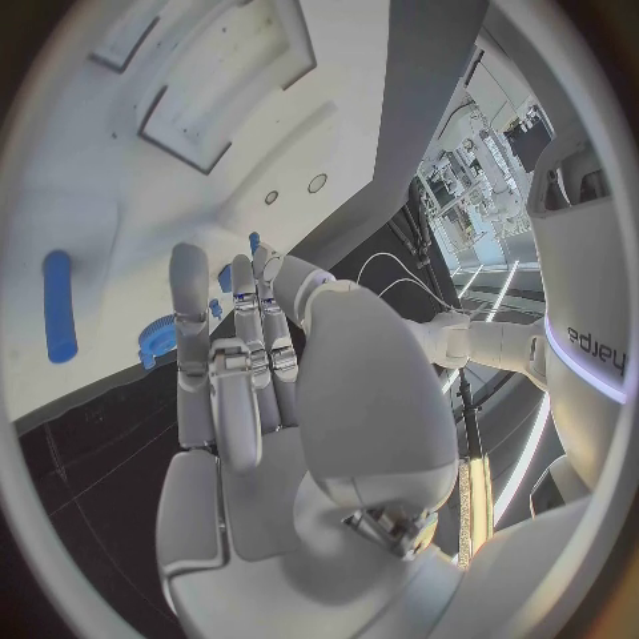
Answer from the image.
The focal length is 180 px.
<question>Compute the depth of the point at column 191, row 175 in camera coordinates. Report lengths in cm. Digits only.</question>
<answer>7.8</answer>
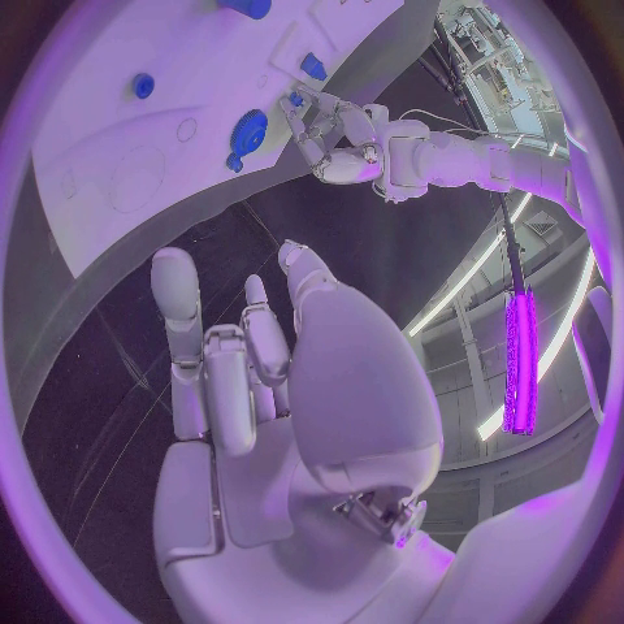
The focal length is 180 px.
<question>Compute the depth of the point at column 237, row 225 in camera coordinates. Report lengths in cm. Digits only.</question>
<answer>87.1</answer>
